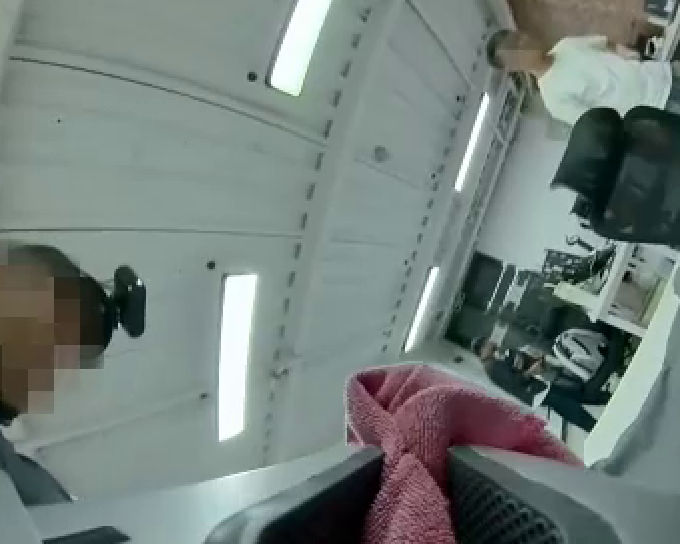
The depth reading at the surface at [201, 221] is 1.91 metres.
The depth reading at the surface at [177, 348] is 2.05 metres.
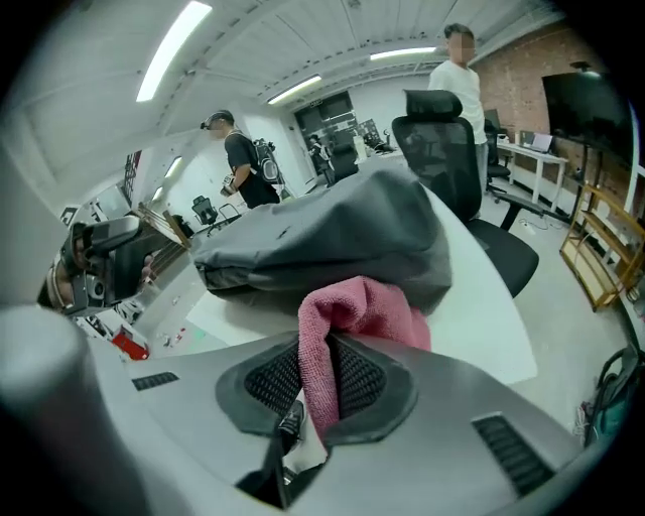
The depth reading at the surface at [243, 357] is 0.07 metres.
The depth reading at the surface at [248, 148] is 0.97 metres.
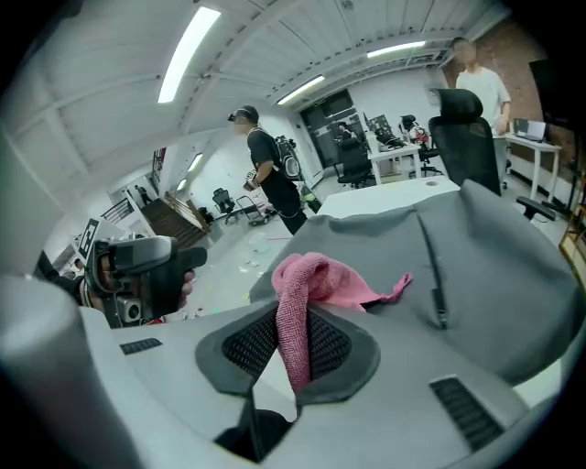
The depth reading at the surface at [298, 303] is 0.09 metres.
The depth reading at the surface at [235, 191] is 4.28 metres.
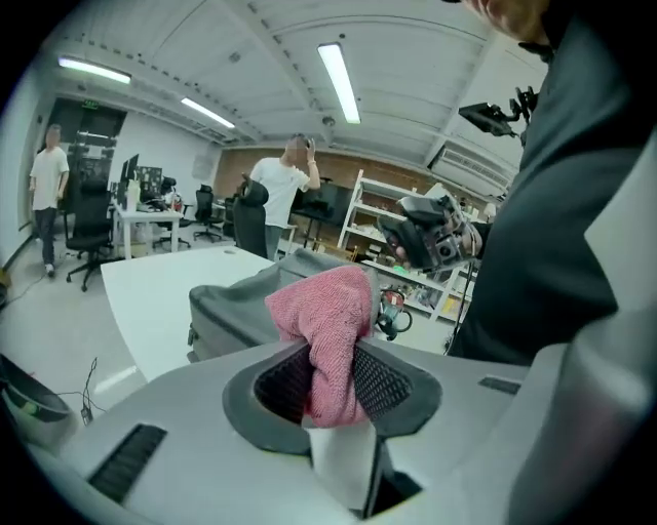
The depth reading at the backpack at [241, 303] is 0.24 metres.
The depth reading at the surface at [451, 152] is 1.76 metres.
